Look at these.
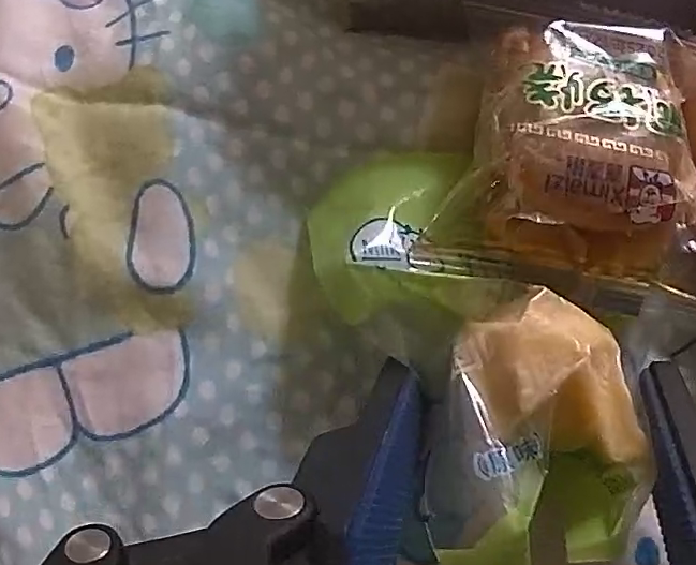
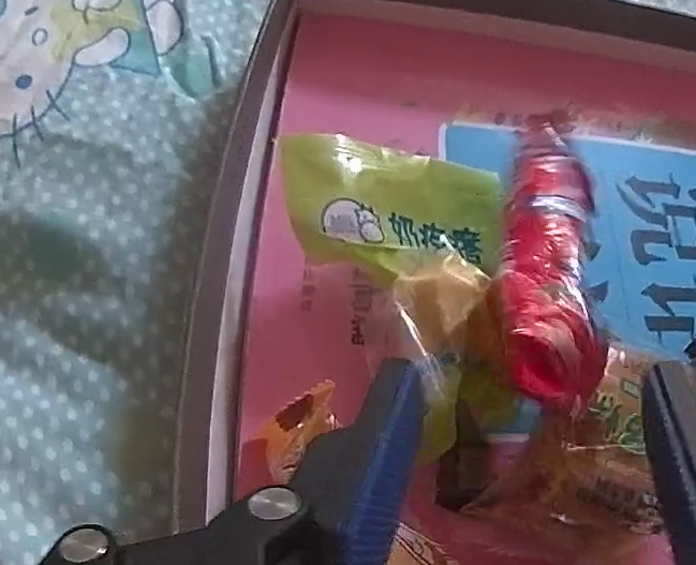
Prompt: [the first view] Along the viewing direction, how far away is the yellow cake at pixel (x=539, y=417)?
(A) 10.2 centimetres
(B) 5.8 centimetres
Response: A

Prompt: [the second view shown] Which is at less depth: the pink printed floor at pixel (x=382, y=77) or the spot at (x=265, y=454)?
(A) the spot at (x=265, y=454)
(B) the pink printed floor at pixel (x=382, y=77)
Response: A

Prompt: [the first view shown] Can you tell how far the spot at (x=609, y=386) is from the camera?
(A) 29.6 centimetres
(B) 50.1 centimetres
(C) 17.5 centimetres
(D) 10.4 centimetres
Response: D

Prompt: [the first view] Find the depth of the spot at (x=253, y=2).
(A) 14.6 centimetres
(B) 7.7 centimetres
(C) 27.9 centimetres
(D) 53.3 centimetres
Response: A

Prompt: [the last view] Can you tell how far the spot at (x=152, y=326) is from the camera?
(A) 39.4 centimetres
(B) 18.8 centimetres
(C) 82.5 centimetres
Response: B

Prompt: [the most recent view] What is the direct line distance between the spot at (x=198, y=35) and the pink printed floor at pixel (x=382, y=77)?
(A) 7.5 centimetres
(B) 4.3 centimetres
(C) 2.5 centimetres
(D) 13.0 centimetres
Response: A

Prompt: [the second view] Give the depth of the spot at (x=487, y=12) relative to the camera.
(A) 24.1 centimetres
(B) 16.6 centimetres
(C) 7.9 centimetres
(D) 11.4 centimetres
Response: A

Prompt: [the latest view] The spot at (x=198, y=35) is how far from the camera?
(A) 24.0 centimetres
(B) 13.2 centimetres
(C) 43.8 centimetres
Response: A

